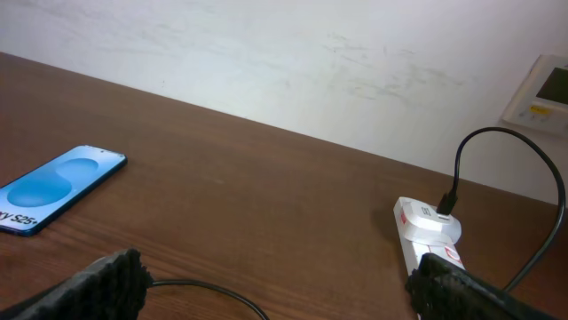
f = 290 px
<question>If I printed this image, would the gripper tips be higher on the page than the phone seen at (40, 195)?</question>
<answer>no</answer>
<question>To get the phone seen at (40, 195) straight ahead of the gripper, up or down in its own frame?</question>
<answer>down</answer>
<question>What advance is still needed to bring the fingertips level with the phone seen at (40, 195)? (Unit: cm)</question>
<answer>19.1cm</answer>
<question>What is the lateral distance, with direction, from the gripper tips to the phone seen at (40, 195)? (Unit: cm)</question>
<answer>26.2cm to the left</answer>
